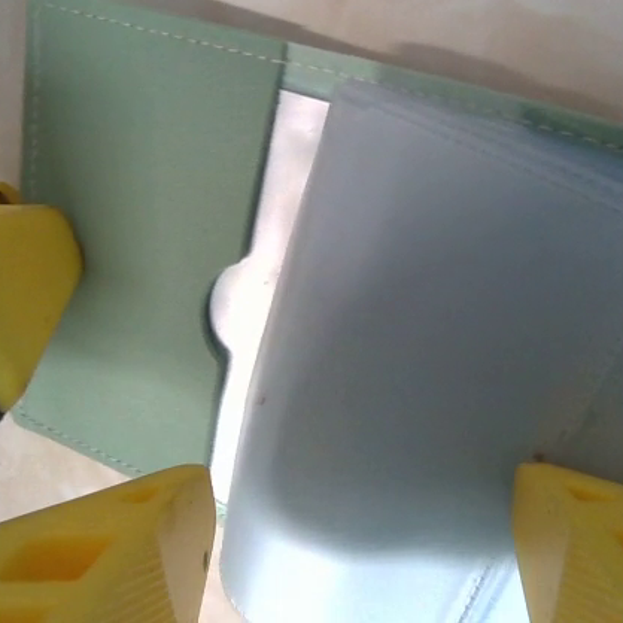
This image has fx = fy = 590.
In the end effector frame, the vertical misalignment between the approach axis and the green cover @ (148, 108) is 0.05 m up.
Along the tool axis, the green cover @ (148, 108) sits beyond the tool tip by 0.05 m.
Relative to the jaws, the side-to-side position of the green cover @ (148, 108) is 0.04 m left.
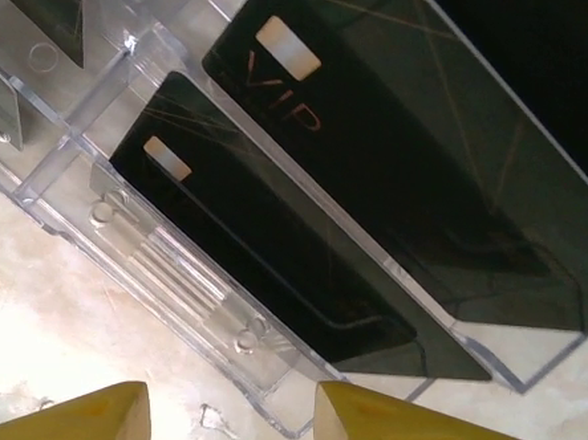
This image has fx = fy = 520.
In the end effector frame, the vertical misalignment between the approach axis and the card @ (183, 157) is 0.04 m up.
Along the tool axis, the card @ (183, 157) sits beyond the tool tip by 0.03 m.
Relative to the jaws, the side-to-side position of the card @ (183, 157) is 0.01 m left.
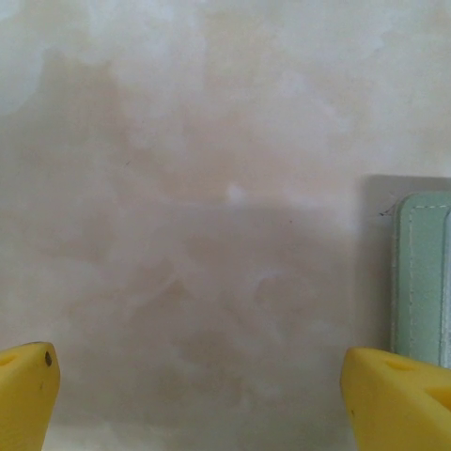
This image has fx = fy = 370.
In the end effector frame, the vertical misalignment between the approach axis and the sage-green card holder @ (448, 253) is 0.03 m up.
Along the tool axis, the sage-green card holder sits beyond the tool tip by 0.01 m.
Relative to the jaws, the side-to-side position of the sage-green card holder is 0.06 m right.
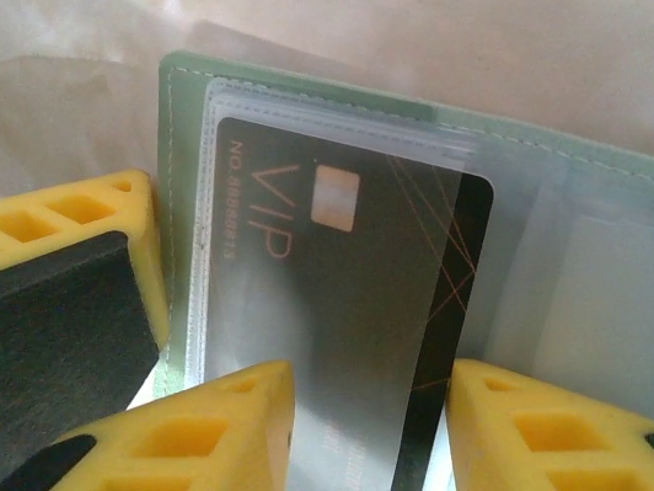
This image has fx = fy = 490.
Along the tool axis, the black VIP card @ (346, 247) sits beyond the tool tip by 0.01 m.
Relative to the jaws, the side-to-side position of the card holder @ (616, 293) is 0.04 m right.
